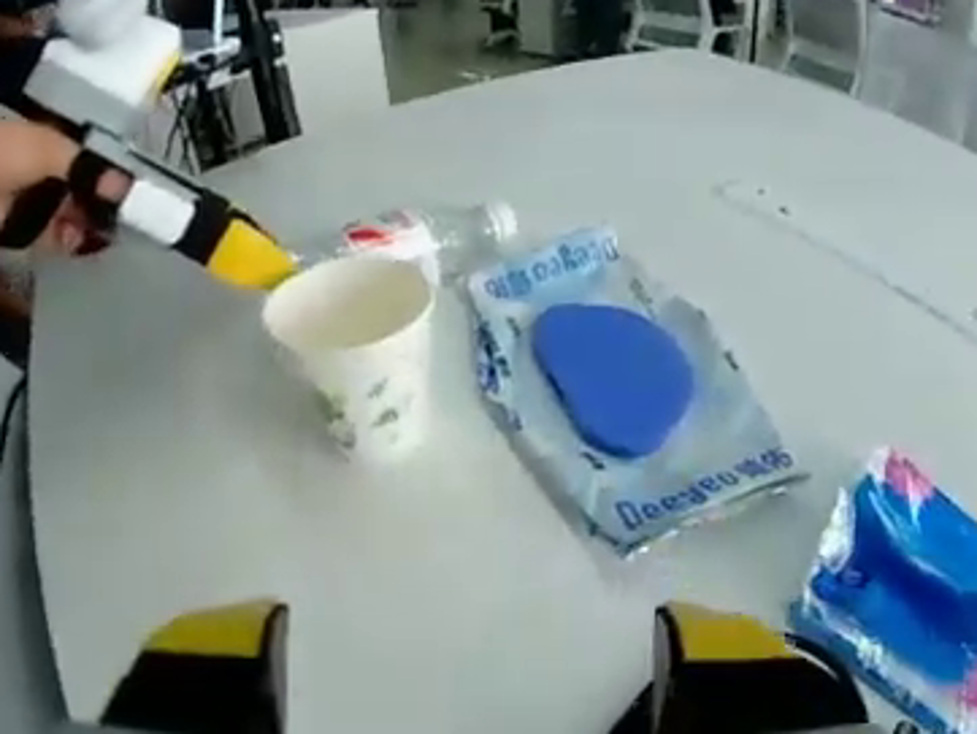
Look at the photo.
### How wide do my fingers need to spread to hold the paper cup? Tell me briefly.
About 56 mm.

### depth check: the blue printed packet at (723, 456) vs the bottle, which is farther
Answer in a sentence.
It's the bottle.

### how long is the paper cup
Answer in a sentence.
It measures roughly 92 mm.

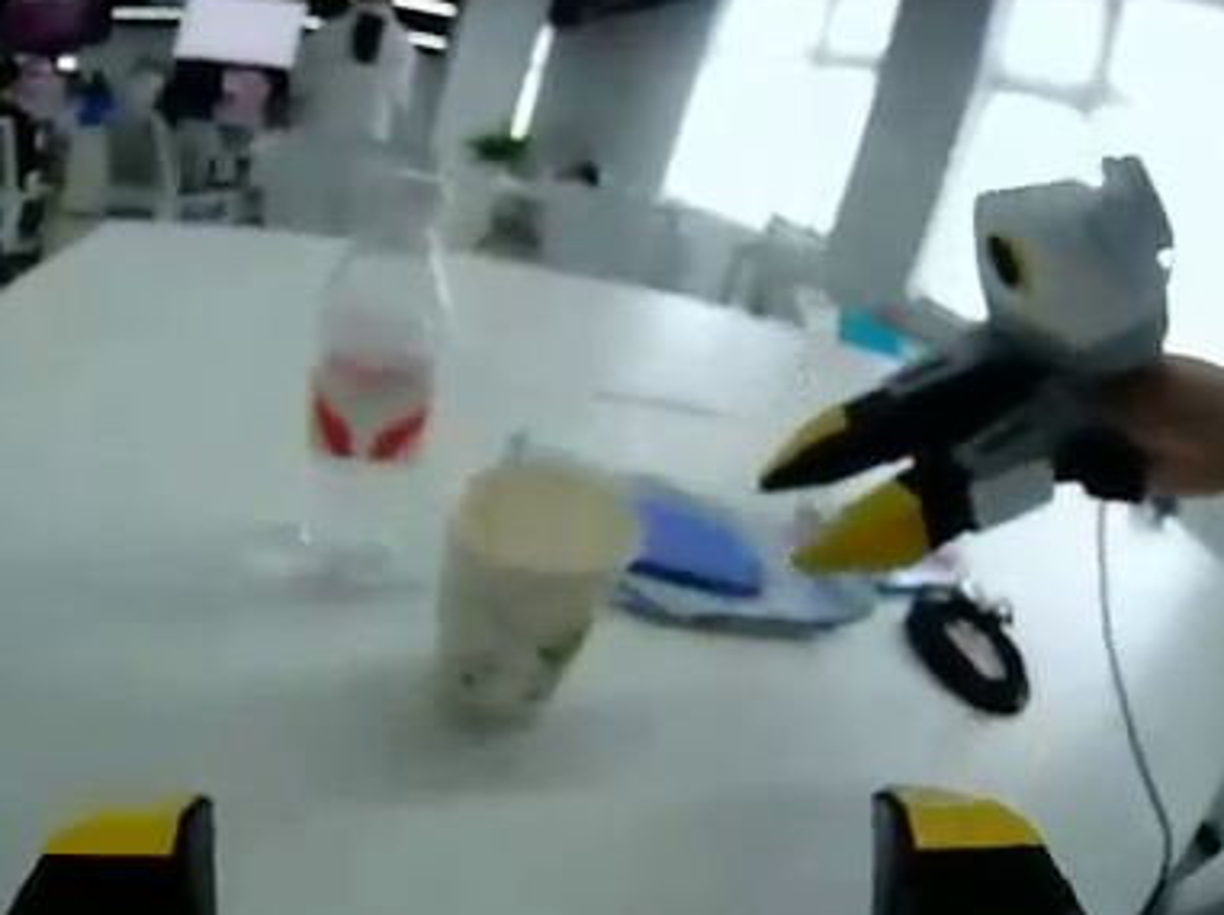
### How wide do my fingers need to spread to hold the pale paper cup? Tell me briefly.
About 55 mm.

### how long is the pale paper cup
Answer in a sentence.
It measures roughly 100 mm.

